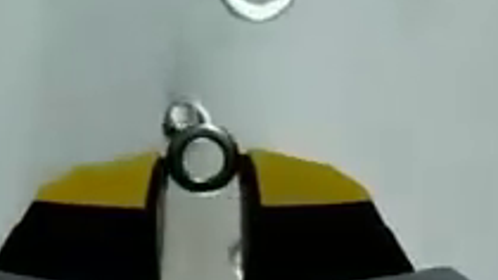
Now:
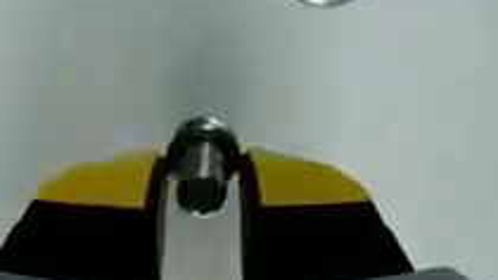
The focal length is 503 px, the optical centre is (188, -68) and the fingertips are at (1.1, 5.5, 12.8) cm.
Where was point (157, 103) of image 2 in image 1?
[144, 102]
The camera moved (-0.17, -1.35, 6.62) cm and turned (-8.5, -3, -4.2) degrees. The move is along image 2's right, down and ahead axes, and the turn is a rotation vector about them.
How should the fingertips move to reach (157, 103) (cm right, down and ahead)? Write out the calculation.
In image 1: (144, 102)
Lens distortion: small
Without the rotation = (144, 102) rotated by (8.5, 3, 4.2) degrees = (162, 19)
Shift in y = 19 − 103 = -84 px
Pixels from centre = 19 − (-68) = 87 px
Depth = (focal length × move down − pixels from centre × move ahead) / shift = (503 × (-1.35) − 87 × 6.62) / (-84) = (-679.05 − 575.94) / (-84) = -1254.99 / (-84) = 14.9 cm
Right of the camera ≈ -1.0 cm
Down from the camera ≈ 5.3 cm
From the fingertips = (right, down, depth) − fingertips = (-1.0, 5.3, 14.9) − (1.1, 5.5, 12.8) = (-2.1, -0.2, 2.1) cm
If I closed now, would that point be between the fingertips? no
